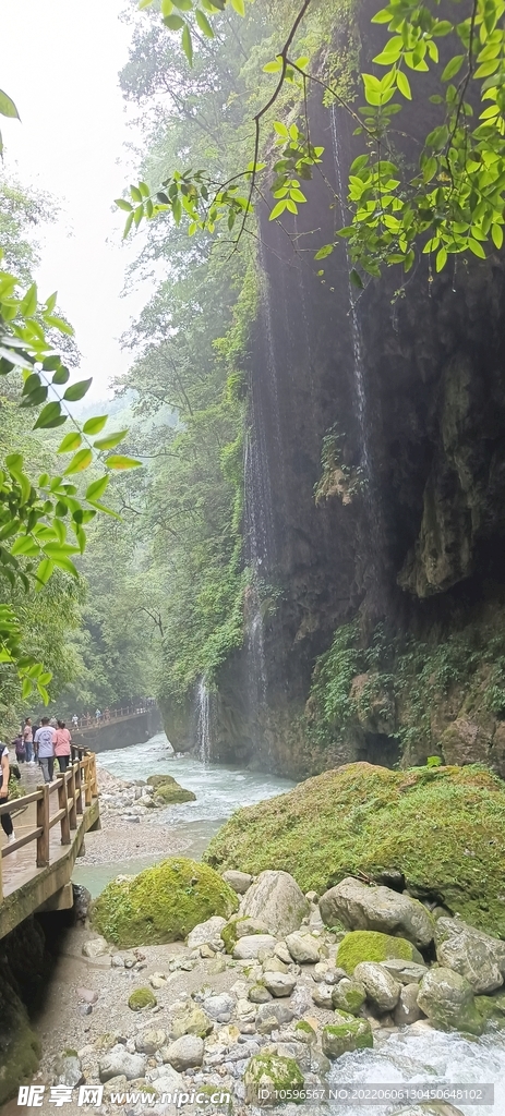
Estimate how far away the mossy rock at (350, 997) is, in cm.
485.5
